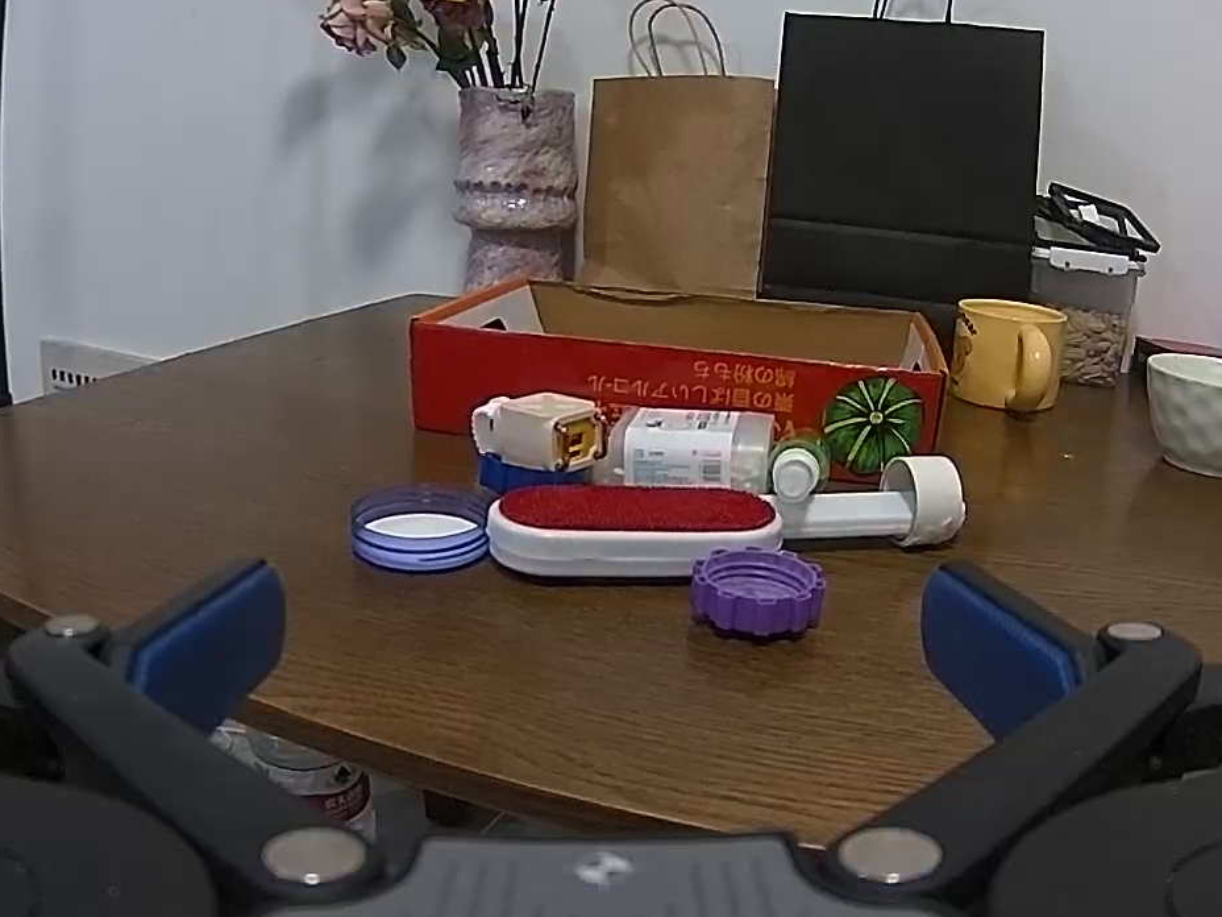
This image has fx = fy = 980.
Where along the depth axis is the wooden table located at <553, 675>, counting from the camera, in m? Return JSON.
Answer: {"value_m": 0.337}
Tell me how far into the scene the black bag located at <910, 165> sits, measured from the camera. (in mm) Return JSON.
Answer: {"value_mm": 856}
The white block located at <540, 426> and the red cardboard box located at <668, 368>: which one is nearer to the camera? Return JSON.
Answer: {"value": "white block"}
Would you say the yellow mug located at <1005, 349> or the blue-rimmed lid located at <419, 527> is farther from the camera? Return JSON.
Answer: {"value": "yellow mug"}
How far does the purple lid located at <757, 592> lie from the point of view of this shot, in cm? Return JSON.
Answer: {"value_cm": 36.9}
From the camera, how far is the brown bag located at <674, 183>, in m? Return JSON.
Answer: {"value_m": 0.981}
